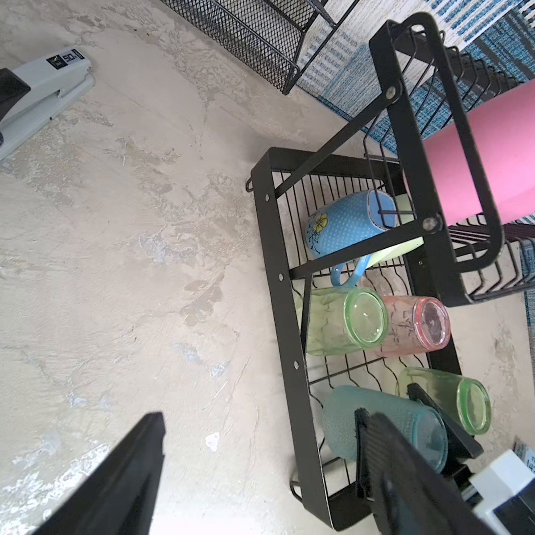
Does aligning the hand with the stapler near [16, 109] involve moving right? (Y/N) N
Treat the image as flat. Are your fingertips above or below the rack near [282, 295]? below
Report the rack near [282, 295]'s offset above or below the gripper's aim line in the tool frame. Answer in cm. 11.4 cm down
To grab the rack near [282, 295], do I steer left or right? right
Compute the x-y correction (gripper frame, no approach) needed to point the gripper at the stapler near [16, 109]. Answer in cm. 23.9 cm to the left; 7.9 cm up
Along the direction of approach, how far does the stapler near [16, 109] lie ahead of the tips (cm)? about 25.3 cm
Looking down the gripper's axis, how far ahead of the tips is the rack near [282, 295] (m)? about 0.246 m
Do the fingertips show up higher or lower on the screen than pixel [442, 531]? higher
